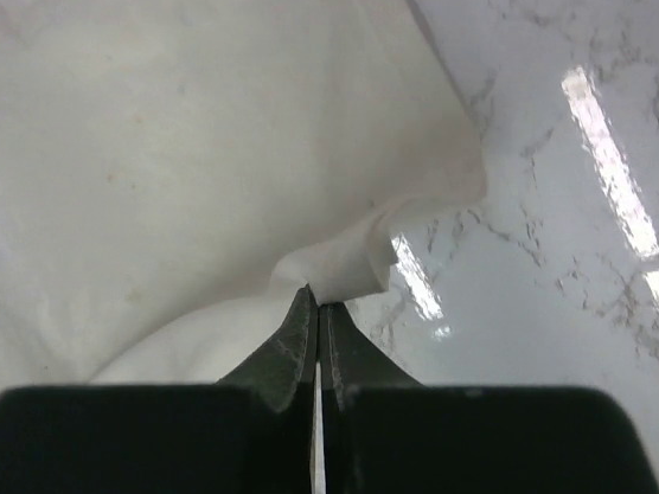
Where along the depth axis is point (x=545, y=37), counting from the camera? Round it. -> 19 cm.
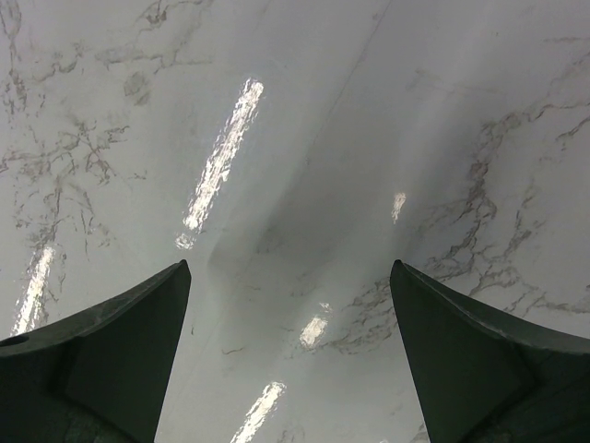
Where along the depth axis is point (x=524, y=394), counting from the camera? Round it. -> 6 cm.
